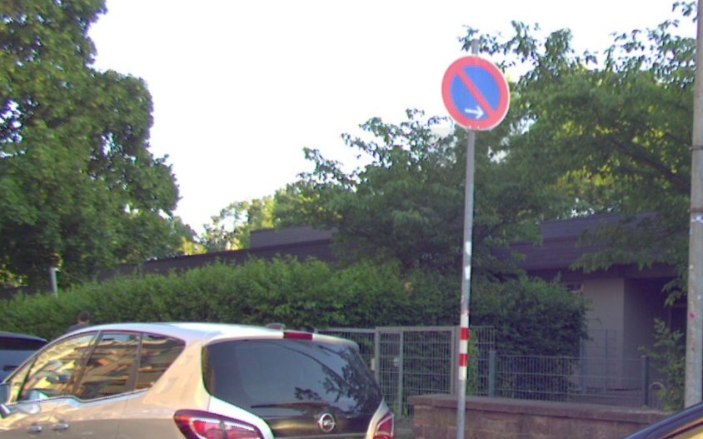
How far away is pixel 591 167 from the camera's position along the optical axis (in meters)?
12.8

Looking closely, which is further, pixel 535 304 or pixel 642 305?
pixel 642 305

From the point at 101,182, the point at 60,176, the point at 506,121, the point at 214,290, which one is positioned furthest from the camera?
the point at 101,182

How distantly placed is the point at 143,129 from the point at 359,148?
1175cm

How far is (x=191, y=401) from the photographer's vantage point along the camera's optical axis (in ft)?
15.8

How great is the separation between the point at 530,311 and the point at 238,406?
37.5 ft

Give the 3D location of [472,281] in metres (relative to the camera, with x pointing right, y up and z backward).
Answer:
(2.46, -1.22, -16.71)

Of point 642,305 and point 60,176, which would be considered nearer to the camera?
point 642,305

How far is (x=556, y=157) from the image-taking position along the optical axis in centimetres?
1158

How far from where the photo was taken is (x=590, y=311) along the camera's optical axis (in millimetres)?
17007

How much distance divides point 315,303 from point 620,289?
976 centimetres

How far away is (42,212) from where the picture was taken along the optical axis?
22467 millimetres

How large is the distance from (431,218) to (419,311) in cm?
168

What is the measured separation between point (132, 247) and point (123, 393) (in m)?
21.4

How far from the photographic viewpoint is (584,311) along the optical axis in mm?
16929

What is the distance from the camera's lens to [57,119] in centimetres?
2434

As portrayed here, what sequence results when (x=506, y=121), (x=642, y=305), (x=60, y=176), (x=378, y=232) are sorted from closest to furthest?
(x=506, y=121) → (x=378, y=232) → (x=642, y=305) → (x=60, y=176)

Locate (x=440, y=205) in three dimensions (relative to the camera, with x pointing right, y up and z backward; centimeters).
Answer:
(173, 28, -1618)

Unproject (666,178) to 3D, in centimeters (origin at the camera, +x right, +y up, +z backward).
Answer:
(459, 61, -1166)

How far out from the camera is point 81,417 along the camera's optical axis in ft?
17.8

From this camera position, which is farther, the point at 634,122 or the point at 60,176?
the point at 60,176

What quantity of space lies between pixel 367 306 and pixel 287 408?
8.34 m

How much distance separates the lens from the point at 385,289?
1382cm
